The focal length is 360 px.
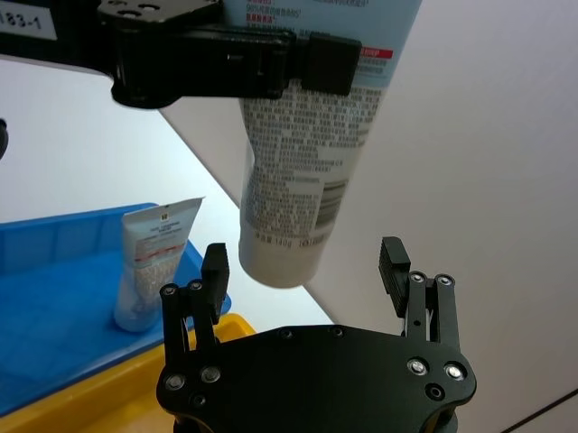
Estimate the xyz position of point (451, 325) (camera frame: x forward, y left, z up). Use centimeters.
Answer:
(13.6, -6.2, -4.3)

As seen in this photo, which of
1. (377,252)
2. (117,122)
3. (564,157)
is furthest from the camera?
(117,122)

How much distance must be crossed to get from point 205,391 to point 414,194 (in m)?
0.385

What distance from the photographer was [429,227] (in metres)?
0.426

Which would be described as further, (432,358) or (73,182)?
(73,182)

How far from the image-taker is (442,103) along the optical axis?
39.7cm

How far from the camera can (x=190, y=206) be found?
298mm

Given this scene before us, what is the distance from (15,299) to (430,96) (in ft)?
1.595

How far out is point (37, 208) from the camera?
17.97 inches

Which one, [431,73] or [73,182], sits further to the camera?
[73,182]

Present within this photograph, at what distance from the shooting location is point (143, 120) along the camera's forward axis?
2.326 feet

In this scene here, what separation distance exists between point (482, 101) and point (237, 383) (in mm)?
384

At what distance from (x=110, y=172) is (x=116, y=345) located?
31.5 centimetres

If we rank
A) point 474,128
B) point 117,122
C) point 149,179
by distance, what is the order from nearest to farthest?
point 474,128
point 149,179
point 117,122

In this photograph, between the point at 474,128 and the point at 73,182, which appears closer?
the point at 474,128

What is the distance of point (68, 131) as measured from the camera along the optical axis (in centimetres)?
59.1

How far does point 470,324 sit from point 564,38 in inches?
11.88

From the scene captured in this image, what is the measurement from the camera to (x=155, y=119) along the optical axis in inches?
28.71

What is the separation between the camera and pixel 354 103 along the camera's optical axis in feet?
0.341

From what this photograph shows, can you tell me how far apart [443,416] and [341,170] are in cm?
8.0

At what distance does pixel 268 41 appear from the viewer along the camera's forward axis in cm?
8.5

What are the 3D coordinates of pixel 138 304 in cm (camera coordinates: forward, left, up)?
(33.4, 14.3, -8.4)

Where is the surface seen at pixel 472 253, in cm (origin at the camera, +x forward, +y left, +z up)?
(39.5, -20.4, -4.3)
